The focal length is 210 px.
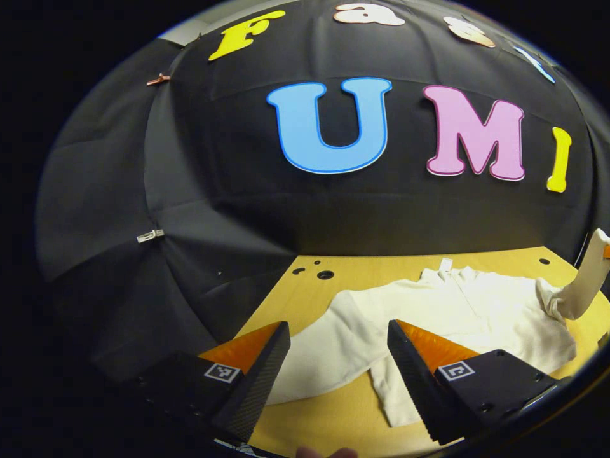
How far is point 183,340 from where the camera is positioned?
0.518 meters

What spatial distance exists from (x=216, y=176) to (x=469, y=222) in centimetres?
85.1

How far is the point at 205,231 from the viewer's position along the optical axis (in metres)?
0.648

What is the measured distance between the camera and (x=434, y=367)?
0.061 m

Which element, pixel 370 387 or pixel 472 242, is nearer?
pixel 370 387

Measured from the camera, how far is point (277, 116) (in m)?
0.485

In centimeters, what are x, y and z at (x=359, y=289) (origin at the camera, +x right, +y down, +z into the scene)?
(14.2, 18.3, 50.9)

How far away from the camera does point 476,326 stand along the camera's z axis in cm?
26.5

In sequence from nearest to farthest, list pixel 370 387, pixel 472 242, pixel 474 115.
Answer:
1. pixel 370 387
2. pixel 474 115
3. pixel 472 242

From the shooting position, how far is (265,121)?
1.655 ft

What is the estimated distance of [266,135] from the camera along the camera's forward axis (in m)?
0.526

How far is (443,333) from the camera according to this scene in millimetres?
289

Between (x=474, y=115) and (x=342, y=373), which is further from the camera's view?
(x=474, y=115)

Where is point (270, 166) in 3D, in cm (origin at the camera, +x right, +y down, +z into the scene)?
(-10.7, -20.8, 57.1)

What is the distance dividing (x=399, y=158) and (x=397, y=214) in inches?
7.38

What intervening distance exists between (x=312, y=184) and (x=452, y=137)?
430mm

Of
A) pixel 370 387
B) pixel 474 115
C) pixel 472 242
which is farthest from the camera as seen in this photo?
pixel 472 242

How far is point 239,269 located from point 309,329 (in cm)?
42.2

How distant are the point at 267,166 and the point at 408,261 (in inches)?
22.25

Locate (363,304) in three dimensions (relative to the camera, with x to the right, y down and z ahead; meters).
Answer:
(0.130, 0.196, 0.421)

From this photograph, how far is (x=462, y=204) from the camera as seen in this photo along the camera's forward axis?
18.79 inches

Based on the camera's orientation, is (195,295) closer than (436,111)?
No

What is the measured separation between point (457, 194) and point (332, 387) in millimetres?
631
